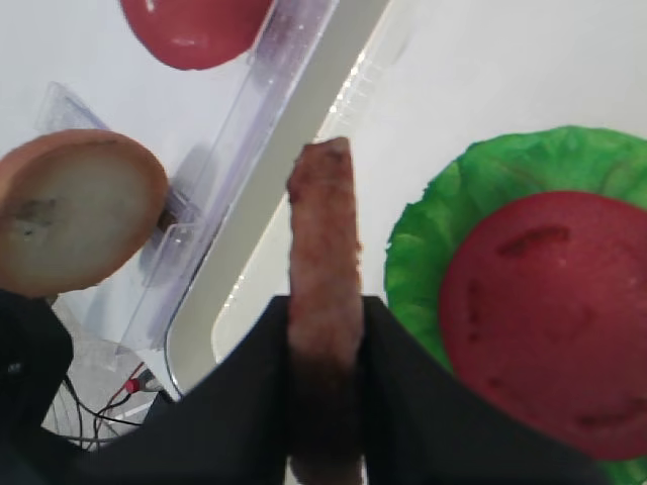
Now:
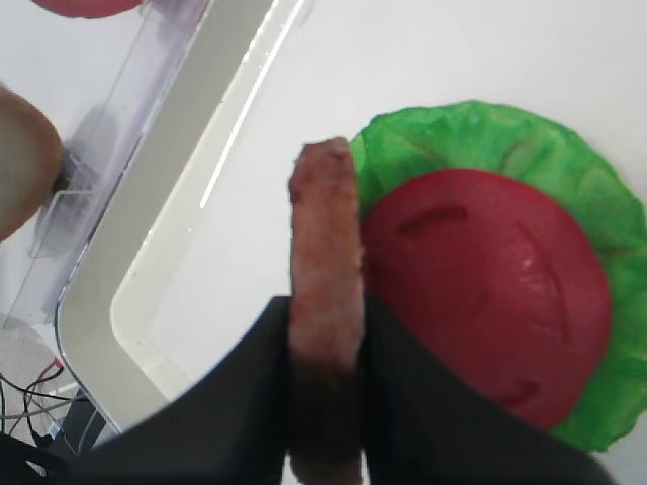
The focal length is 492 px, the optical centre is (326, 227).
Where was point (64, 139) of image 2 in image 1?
[169, 178]
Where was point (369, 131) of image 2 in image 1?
[465, 158]
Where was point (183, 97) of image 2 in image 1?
[284, 135]
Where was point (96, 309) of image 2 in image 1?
[200, 332]
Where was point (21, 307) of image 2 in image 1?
[133, 333]
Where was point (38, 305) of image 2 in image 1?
[144, 332]
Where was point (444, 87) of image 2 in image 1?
[538, 114]
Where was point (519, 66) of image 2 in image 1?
[614, 91]
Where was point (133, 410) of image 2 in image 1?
hidden
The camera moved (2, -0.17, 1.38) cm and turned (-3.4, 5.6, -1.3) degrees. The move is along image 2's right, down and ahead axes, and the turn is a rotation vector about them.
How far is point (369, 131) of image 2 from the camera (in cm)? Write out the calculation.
Same point in image 1: (465, 158)
Lens distortion: small
With the camera's turn undone = (465, 158) rotated by (3.4, -5.6, 1.3) degrees = (417, 132)
Shift in x = 417 - 369 = 48 px
Pixels from centre = 417 - 326 = 91 px
Depth = (focal length · move right - pixels from centre · move ahead) / shift = (492 · 2 - 91 · 1.38) / 48 = (984 - 125.58) / 48 = 858.42 / 48 = 17.9 cm
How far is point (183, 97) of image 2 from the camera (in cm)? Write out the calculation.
Same point in image 1: (284, 135)
Lens distortion: small
With the camera's turn undone = (284, 135) rotated by (3.4, -5.6, 1.3) degrees = (237, 101)
Shift in x = 237 - 183 = 54 px
Pixels from centre = 237 - 326 = -89 px
Depth = (focal length · move right - pixels from centre · move ahead) / shift = (492 · 2 - (-89) · 1.38) / 54 = (984 - (-122.82)) / 54 = 1106.82 / 54 = 20.5 cm
